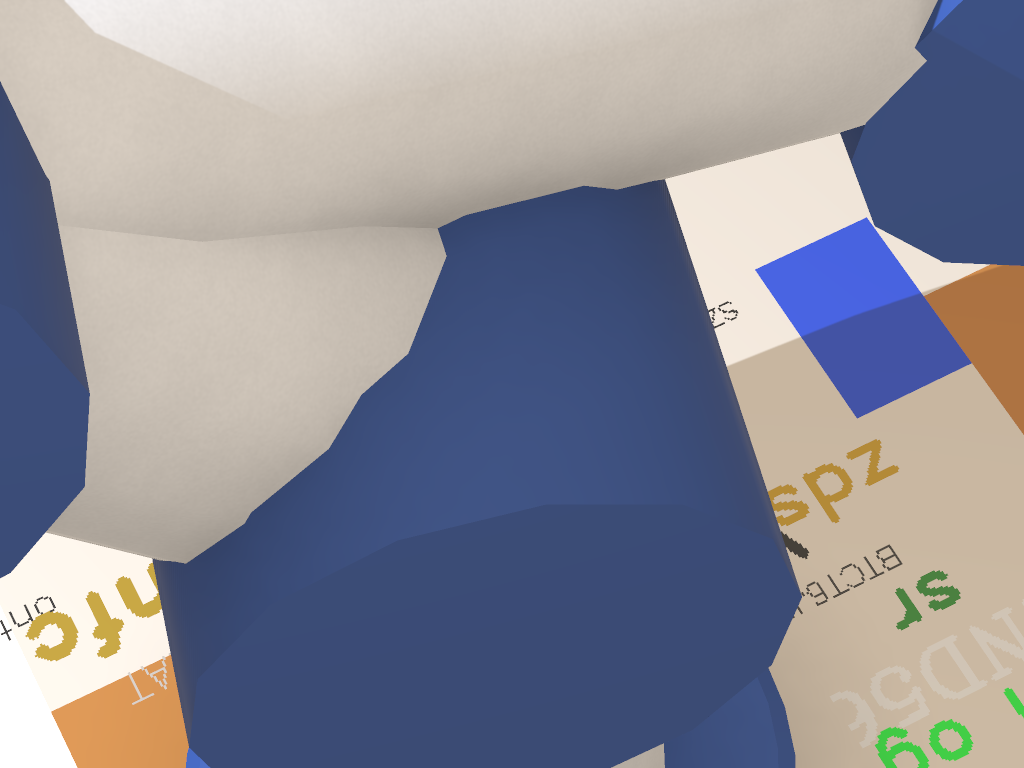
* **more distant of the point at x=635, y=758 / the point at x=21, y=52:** the point at x=635, y=758
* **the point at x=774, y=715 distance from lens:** 68 cm
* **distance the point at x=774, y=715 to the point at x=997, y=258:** 14 cm
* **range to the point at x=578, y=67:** 48 cm
